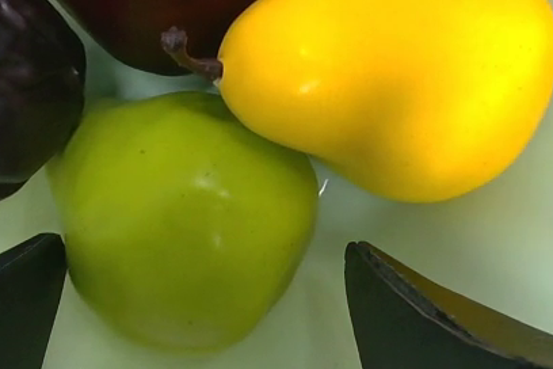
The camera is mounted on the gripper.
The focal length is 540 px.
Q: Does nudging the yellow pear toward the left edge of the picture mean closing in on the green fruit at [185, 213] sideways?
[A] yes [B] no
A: A
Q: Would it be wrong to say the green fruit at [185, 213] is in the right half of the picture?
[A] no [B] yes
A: B
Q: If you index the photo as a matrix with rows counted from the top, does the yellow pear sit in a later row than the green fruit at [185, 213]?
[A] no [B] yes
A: A
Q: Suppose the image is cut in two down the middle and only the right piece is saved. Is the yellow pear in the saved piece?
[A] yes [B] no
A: A
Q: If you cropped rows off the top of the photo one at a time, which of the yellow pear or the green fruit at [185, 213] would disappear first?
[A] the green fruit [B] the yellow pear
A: B
